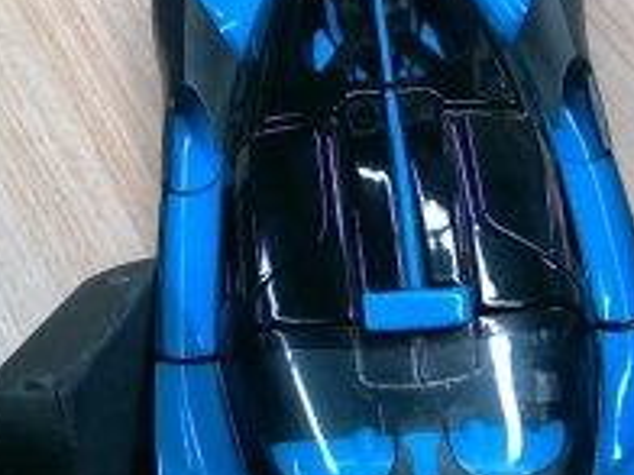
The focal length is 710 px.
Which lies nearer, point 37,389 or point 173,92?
point 37,389

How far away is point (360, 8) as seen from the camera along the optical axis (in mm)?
90

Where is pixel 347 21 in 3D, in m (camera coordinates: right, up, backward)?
(0.004, 0.027, -0.089)

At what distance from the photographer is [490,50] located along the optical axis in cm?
8.7

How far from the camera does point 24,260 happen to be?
12.2 cm

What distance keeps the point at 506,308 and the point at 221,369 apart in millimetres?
32

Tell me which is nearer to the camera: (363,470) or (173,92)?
(363,470)

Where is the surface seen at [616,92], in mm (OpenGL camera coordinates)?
(56, 27, -130)

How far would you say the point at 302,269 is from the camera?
7.7 cm

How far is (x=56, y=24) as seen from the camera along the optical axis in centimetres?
14.3

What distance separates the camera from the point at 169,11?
0.10 metres

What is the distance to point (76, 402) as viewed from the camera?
6.3 cm

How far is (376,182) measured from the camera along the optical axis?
79 mm

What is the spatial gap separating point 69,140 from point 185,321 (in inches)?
2.55

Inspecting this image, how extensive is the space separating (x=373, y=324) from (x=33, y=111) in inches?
3.58

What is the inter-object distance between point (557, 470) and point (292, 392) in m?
0.03

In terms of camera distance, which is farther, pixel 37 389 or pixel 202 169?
pixel 202 169

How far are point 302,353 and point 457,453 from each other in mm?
19

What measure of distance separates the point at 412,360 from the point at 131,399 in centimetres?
3.0

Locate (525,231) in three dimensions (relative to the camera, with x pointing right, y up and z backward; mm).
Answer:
(23, 1, -77)

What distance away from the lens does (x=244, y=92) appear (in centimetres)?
8.9
